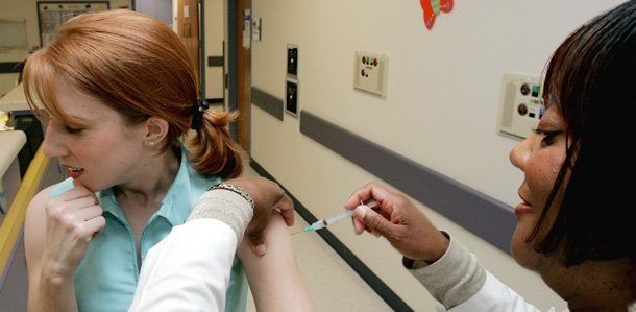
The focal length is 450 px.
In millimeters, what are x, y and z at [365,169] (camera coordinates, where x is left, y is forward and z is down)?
(-288, 2703, 82)

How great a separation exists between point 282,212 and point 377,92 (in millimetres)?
1470

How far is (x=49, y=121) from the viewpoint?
1118 millimetres

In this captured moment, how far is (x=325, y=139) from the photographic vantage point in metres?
3.18

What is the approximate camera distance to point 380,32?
251 cm

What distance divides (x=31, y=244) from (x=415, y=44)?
1.82 meters

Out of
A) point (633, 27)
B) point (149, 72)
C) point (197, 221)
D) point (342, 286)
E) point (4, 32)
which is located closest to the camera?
point (633, 27)

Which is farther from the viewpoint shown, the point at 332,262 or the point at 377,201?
the point at 332,262

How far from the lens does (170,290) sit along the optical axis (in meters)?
0.72

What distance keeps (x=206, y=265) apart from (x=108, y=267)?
529mm

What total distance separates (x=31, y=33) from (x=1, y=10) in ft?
1.32

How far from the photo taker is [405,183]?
235 cm

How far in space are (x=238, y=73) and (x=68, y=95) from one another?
4462 mm

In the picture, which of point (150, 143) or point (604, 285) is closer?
point (604, 285)

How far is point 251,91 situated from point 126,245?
361 cm

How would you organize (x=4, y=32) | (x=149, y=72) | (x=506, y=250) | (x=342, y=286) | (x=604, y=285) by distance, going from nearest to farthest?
(x=604, y=285)
(x=149, y=72)
(x=506, y=250)
(x=342, y=286)
(x=4, y=32)

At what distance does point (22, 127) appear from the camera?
8.75ft

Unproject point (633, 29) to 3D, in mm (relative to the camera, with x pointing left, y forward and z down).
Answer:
(-394, 556, -158)

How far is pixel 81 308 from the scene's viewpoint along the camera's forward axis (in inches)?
44.8

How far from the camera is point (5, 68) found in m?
5.90

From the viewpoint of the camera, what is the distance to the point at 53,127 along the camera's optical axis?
1096 millimetres

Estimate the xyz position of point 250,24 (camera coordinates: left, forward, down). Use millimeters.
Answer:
(696, 4605, -1359)
